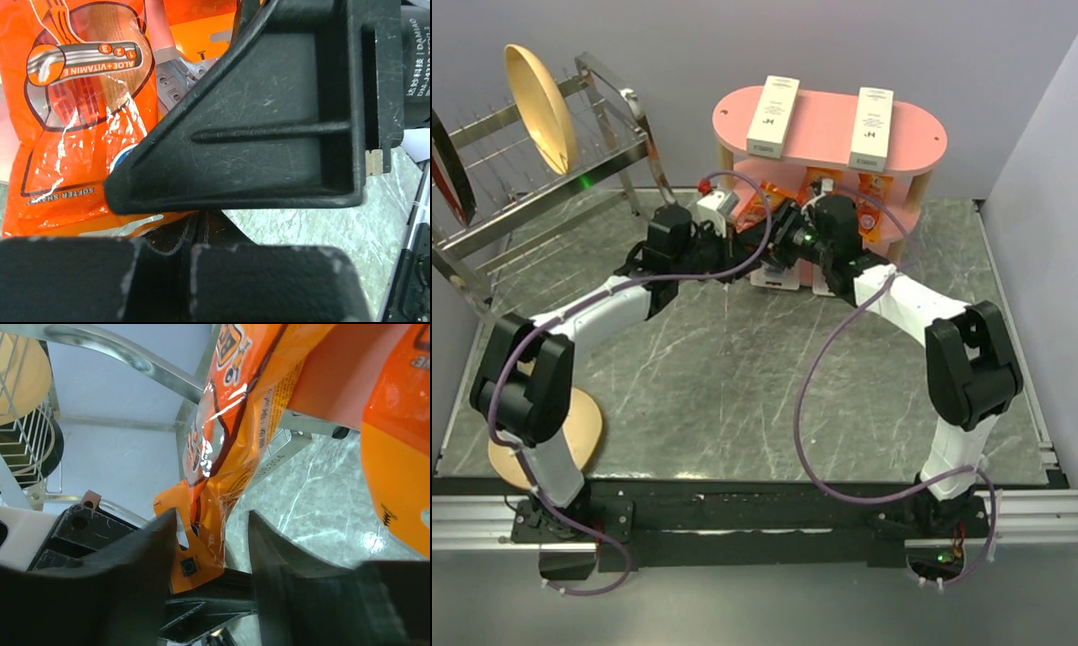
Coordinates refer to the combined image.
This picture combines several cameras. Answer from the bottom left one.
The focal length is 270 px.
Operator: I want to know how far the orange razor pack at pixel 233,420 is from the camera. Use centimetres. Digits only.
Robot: 10.2
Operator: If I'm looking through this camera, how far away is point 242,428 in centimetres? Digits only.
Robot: 10.3
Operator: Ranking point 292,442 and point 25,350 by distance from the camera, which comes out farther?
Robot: point 25,350
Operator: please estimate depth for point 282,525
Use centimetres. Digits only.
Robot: 41.0
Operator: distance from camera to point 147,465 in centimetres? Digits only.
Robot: 71.0
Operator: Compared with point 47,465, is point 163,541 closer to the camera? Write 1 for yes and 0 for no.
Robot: 1
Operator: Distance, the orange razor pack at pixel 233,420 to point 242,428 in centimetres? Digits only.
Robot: 0.5
